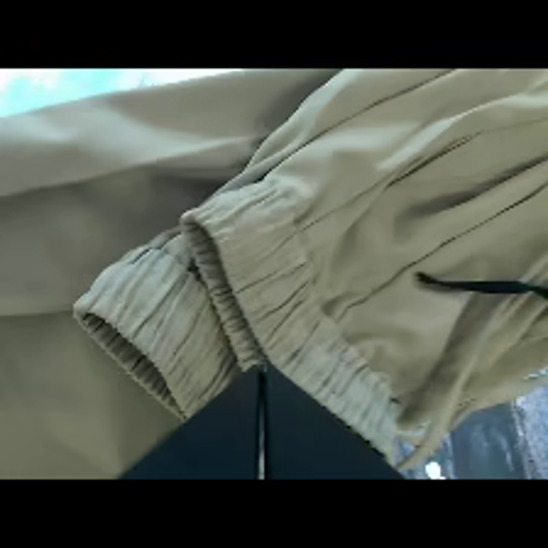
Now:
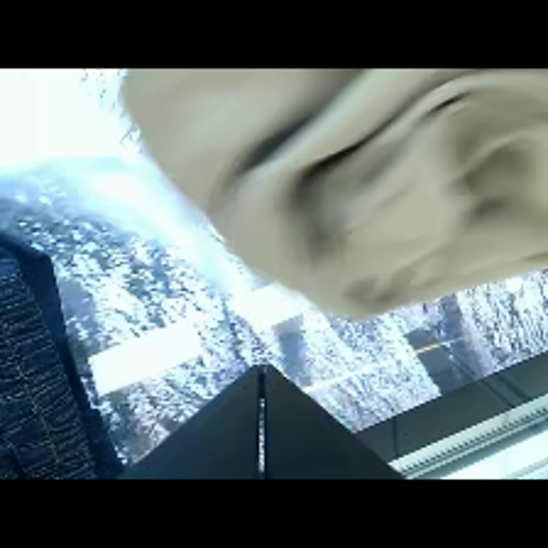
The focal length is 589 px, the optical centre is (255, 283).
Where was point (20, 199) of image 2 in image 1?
out of view
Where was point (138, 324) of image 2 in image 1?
out of view
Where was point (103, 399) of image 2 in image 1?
out of view
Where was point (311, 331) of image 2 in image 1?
out of view
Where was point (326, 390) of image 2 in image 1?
out of view
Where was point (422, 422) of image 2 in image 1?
out of view
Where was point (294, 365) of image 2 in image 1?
out of view
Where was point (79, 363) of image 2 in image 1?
out of view
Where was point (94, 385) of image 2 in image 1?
out of view
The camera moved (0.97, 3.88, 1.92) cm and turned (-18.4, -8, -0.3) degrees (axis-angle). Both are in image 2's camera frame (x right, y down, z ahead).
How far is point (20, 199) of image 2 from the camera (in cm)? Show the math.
Match in image 1: out of view, so can't triangulate
Estimated depth ≈ 30.3 cm
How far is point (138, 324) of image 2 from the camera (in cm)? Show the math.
Match in image 1: out of view, so can't triangulate
Estimated depth ≈ 33.3 cm
